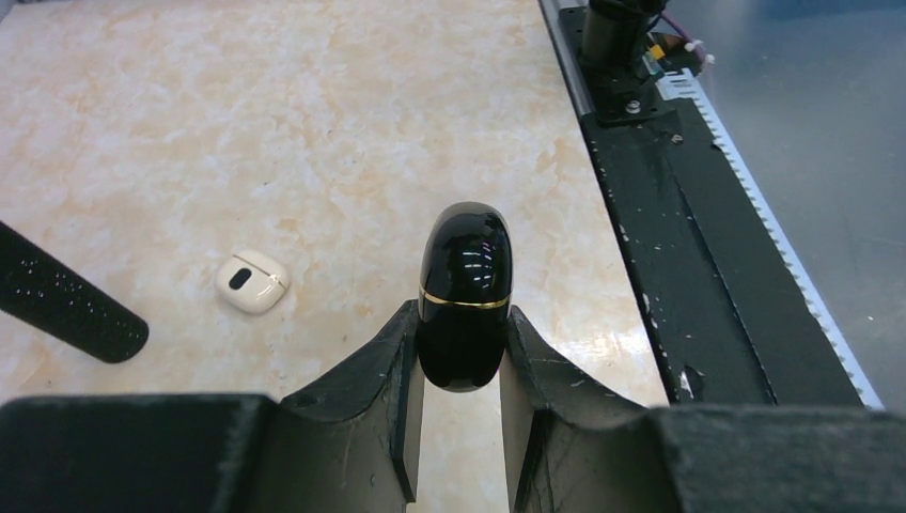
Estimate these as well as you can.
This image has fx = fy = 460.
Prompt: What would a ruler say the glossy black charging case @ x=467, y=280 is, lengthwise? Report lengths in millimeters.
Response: 48 mm

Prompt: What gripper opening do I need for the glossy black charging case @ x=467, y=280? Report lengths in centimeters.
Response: 2.1 cm

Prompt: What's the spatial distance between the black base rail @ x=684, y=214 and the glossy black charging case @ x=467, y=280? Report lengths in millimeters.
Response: 343 mm

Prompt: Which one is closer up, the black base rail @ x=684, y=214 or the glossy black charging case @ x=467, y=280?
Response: the glossy black charging case

